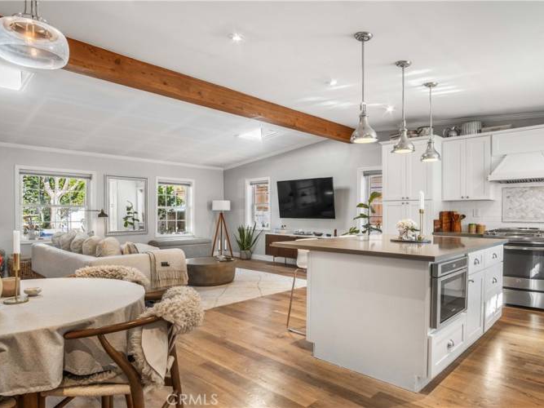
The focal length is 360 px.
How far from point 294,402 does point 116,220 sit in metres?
6.70

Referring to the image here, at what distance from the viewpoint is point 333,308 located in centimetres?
279

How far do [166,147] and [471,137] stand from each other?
557cm

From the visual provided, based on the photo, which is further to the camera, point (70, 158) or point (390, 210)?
point (70, 158)

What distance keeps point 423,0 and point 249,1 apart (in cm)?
119

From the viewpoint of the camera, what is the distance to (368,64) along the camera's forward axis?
347 cm

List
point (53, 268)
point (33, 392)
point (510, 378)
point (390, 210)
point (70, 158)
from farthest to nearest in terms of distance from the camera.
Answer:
point (70, 158)
point (390, 210)
point (53, 268)
point (510, 378)
point (33, 392)

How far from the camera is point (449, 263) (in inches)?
97.6

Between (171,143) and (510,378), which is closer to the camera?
(510,378)

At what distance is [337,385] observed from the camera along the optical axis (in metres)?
2.45

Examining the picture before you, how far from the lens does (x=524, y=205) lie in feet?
16.0

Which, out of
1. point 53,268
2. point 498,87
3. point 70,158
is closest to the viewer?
point 498,87

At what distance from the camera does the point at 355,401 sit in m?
2.24

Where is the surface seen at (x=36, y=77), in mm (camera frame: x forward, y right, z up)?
(4360, -2782, 1490)

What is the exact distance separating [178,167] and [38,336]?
7.77m

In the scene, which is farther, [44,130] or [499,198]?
[44,130]

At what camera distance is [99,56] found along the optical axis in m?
3.33

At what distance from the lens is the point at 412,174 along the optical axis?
5.46 metres

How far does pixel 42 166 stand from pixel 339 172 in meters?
5.67

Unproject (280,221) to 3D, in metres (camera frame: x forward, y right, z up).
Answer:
(8.36, 0.22, -0.41)

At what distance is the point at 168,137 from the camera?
688 cm

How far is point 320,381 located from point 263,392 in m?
0.41

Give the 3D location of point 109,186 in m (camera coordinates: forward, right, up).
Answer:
(7.75, -3.43, 0.37)
